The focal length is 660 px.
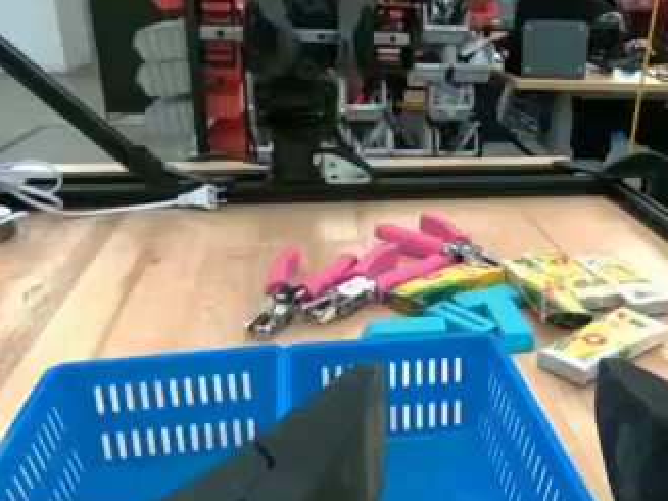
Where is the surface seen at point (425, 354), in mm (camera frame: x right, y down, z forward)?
(51, 56, 352)

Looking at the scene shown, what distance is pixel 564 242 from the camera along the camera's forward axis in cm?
63.2

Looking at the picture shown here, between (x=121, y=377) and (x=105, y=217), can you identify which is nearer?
(x=121, y=377)

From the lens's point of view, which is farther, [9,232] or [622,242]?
[9,232]

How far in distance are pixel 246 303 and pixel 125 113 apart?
157.35 inches

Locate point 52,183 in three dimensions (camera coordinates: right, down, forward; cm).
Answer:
(-28.8, -6.9, 73.2)

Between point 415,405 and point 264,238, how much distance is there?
34.0 cm

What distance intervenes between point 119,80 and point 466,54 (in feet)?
8.555

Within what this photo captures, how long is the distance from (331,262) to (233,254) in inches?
3.68

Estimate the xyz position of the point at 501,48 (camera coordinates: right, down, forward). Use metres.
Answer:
(0.636, -0.761, 2.437)

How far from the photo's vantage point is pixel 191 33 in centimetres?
266.0

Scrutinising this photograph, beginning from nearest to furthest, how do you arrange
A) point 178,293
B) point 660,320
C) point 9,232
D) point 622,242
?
1. point 660,320
2. point 178,293
3. point 622,242
4. point 9,232

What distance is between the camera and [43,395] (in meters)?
0.318

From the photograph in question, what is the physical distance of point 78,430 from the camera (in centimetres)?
34.2

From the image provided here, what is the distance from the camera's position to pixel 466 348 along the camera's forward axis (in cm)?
35.1

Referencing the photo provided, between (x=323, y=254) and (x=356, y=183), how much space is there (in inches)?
6.71

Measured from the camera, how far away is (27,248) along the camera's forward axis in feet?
2.127

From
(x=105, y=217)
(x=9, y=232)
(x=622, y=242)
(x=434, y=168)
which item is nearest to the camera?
(x=622, y=242)

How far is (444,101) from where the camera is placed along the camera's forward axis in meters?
2.383

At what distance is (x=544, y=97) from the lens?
103.65 inches

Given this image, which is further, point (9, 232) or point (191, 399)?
point (9, 232)

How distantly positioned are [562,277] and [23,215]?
52.7cm

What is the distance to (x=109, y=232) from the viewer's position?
68.5 cm
